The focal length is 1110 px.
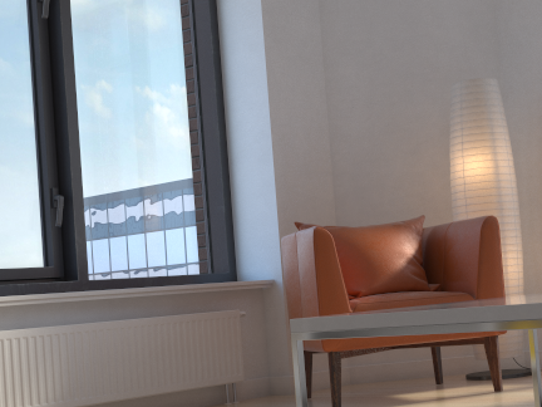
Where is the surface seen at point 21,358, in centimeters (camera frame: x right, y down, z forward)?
(-103, 64, 474)

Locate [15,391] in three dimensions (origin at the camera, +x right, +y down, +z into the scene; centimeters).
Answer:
(-104, 77, 470)

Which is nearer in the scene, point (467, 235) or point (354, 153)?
point (467, 235)

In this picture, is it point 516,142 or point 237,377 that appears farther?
point 516,142

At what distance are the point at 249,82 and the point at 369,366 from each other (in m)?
1.67

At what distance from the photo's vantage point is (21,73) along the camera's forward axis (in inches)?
213

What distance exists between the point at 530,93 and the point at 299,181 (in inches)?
53.9

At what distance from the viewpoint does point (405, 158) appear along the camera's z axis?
20.2 ft

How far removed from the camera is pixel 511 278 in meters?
5.59

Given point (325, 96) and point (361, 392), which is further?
point (325, 96)

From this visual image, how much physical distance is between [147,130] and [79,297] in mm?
1201

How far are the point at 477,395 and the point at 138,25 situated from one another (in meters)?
2.62

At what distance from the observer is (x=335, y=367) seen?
4.75m

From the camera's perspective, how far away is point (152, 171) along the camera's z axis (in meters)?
5.88

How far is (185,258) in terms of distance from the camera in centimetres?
596

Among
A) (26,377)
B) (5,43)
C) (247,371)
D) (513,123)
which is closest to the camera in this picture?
(26,377)

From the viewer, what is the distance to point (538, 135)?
6007mm

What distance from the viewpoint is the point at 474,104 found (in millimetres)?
5682

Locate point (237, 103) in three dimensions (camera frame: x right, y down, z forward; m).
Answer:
(-0.17, -0.53, 6.04)

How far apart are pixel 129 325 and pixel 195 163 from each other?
1247 mm

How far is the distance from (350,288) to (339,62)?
5.36 feet

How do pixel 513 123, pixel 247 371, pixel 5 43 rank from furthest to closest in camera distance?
pixel 513 123 → pixel 247 371 → pixel 5 43

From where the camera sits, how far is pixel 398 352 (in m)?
6.07
